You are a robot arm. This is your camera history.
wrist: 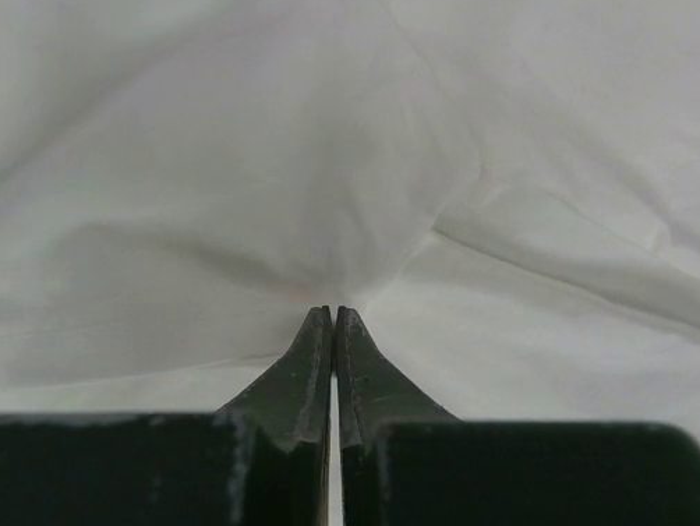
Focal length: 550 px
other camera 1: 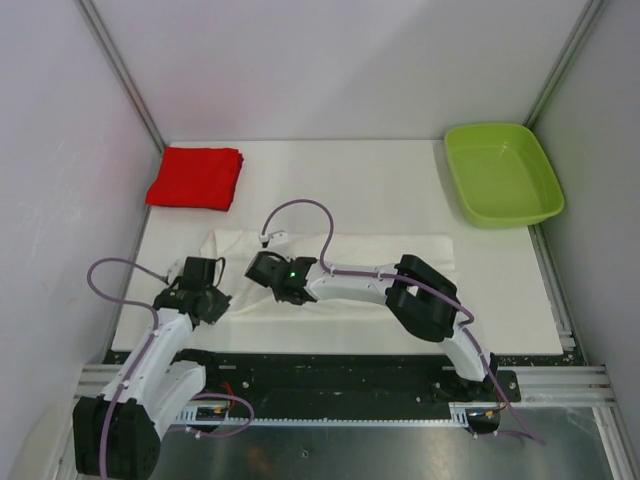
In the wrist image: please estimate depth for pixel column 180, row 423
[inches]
1.3 inches from the camera.
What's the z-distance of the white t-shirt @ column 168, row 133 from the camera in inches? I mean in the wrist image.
The depth is 6.0 inches.
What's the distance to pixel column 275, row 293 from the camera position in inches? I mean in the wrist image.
That's 6.5 inches.
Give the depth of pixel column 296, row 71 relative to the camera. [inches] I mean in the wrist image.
Maybe 5.9 inches.
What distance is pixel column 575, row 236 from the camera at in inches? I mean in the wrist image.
6.3 inches, roughly.
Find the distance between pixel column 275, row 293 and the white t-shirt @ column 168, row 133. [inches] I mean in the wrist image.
Roughly 2.2 inches in a straight line.
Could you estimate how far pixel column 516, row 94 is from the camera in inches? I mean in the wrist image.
It's roughly 6.0 inches from the lens.
